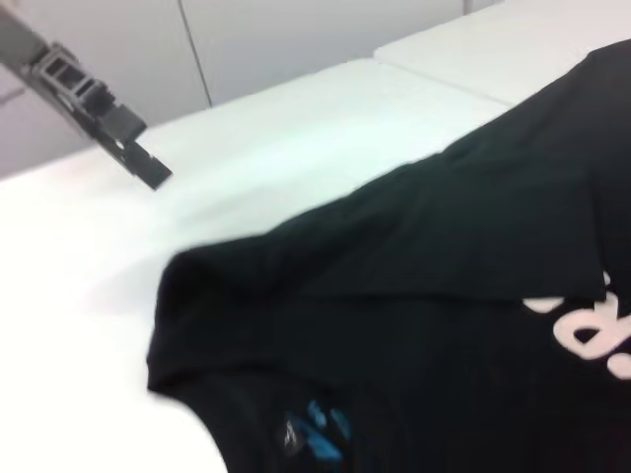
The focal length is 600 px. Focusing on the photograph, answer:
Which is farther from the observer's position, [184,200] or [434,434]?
[184,200]

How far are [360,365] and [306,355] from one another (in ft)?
0.108

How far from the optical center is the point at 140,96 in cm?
86.6

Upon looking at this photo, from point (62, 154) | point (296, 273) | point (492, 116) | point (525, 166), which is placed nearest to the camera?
point (296, 273)

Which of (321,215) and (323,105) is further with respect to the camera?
(323,105)

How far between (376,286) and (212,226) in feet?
0.573

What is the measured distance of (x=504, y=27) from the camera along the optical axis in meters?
0.780

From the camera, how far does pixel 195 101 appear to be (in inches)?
35.31

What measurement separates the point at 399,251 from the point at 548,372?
0.135 meters

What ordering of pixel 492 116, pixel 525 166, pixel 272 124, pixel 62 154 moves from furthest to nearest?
pixel 62 154
pixel 272 124
pixel 492 116
pixel 525 166

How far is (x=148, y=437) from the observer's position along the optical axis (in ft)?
1.047

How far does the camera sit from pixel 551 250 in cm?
38.0

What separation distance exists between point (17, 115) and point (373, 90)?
1.633ft

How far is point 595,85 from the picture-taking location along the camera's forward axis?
0.570 m

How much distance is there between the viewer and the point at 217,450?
304 millimetres

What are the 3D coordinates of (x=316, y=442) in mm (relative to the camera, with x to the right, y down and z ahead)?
(-2, 99, 290)

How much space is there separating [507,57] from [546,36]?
7.0cm

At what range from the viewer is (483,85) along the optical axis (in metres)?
0.635

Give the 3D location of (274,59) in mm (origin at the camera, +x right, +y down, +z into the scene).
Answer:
(-68, -259, 870)

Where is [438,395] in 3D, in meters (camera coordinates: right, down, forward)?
(0.059, 0.080, 0.302)

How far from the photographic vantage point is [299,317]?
370 millimetres

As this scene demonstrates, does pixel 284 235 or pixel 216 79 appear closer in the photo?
pixel 284 235

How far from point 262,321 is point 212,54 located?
58.5 cm
